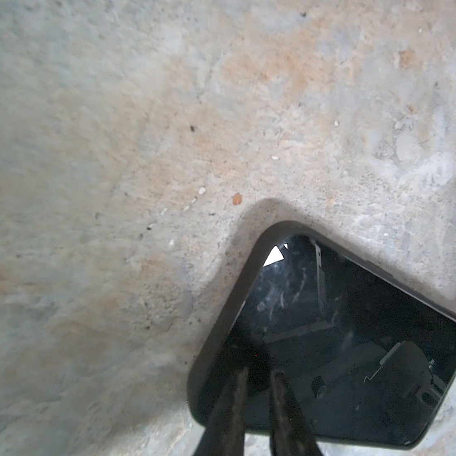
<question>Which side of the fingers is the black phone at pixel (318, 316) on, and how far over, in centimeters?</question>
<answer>right by 2.3 cm</answer>
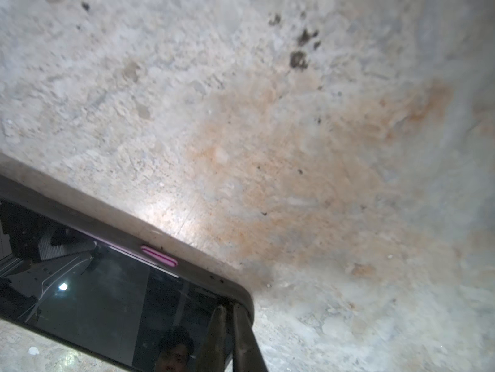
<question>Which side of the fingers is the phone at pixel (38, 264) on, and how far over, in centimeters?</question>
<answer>left by 8.7 cm</answer>
